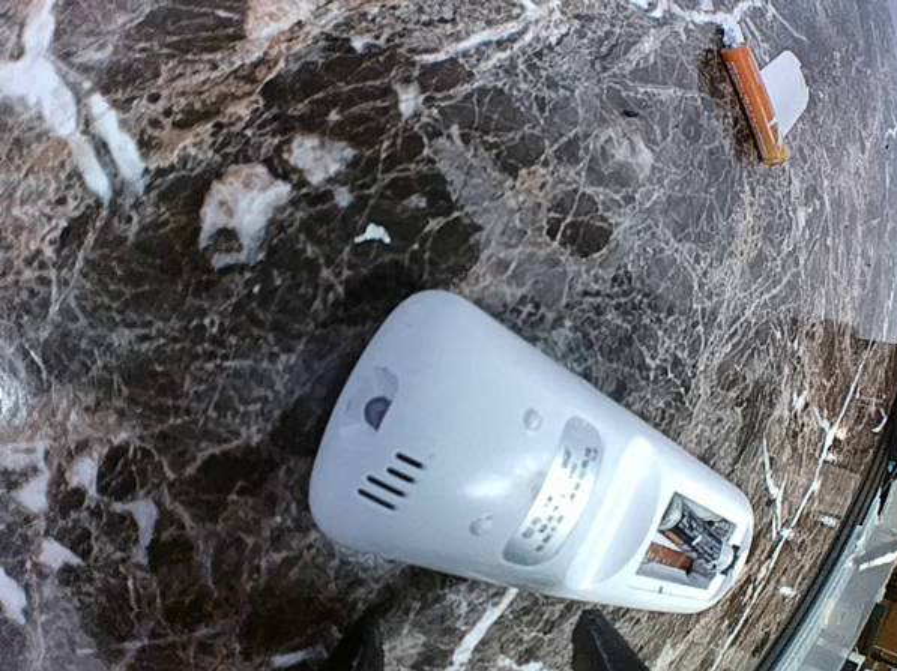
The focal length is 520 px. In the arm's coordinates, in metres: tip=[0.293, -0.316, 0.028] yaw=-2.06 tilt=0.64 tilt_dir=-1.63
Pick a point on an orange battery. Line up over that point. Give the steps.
Orange battery: pixel (739, 59)
Spot straight below the gripper: (445, 603)
Error right in the image ≈ 0.103 m
Error up in the image ≈ 0.140 m
Image right, in the arm's axes = (cos(yaw), sin(yaw)) = (cos(-2.06), sin(-2.06)) = (-0.470, -0.883)
Image up, in the arm's axes = (-sin(yaw), cos(yaw)) = (0.883, -0.470)
Move = error right × image right + error up × image up = 0.103 × (-0.470, -0.883) + 0.140 × (0.883, -0.470) = (0.075, -0.157) m
New position = tip + move = (0.293, -0.316) + (0.075, -0.157) = (0.368, -0.473) m
Length of the move = √(0.075² + (-0.157)²) = 0.174 m
Lined up already (within 0.02 m)? 0.174 ≥ 0.02, so no
